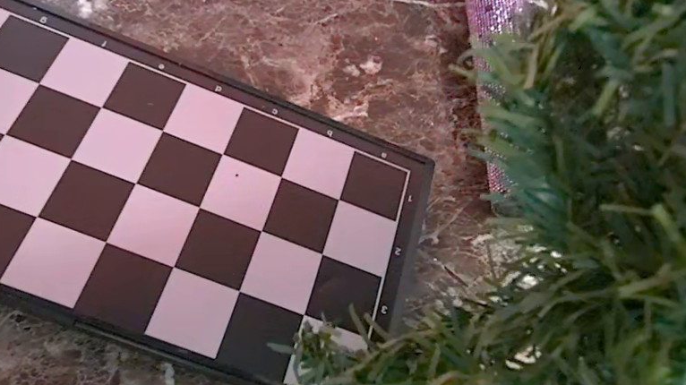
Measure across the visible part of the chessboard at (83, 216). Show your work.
Actual size ≈ 14.4 cm
Endpoints: (47, 316), (145, 46)
Apparent size = √((145 - 47)² + (316 - 46)²) = 287 px
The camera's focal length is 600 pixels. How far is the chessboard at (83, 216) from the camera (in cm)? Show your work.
Depth = focal length × actual size / apparent size = 600 × 14.4 / 287 = 30.1 cm
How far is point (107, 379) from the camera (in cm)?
27.6
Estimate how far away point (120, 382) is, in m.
0.277
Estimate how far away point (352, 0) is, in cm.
42.1
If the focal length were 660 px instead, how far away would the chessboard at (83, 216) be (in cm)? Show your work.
Depth = focal length × actual size / apparent size = 660 × 14.4 / 287 = 33.1 cm
